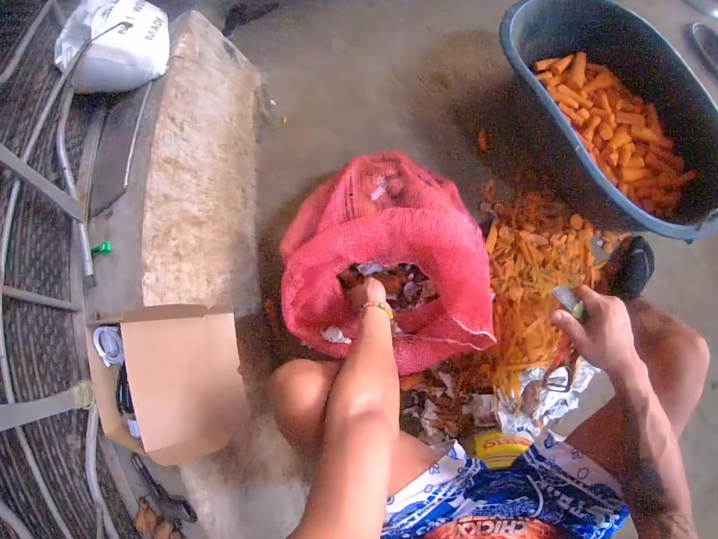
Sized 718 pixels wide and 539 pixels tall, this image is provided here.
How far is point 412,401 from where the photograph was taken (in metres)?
0.817

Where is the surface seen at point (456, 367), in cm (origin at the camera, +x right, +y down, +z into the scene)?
(23.6, 24.1, 75.2)

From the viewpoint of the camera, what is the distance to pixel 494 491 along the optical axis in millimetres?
387

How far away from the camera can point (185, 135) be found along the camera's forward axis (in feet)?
2.612

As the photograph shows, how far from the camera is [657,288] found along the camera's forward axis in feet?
2.259

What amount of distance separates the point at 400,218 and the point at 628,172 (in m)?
0.614

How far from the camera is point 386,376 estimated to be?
436 mm

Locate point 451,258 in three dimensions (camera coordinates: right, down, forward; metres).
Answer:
(0.165, -0.021, 0.569)

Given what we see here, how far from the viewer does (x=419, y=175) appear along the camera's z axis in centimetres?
64.8

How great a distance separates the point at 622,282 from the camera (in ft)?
2.120

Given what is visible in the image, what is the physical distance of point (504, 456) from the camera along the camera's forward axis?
523mm

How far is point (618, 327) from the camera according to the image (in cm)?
29.5

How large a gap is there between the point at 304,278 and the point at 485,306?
1.212 feet

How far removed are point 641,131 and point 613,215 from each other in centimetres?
26.7

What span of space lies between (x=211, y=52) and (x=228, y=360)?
1.069 meters

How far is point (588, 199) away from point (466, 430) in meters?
0.701

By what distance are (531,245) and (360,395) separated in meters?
0.564

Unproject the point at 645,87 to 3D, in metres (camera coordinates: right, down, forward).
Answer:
(0.792, -0.573, 0.564)
